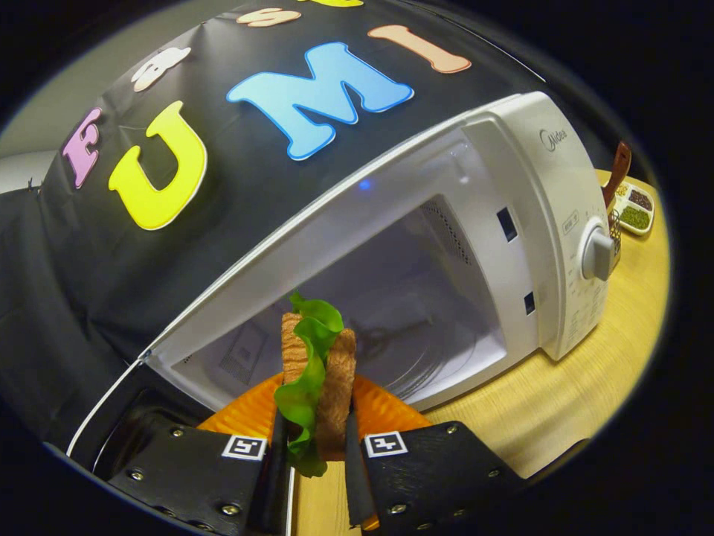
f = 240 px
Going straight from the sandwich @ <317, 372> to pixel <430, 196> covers 0.111 m.
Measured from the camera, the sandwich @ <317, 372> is 0.102 m away.
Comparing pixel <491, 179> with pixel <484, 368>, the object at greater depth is pixel <484, 368>.
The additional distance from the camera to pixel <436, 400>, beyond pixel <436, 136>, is 0.092 m.
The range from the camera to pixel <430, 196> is 0.109 m.
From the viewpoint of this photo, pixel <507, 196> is 0.108 m away.
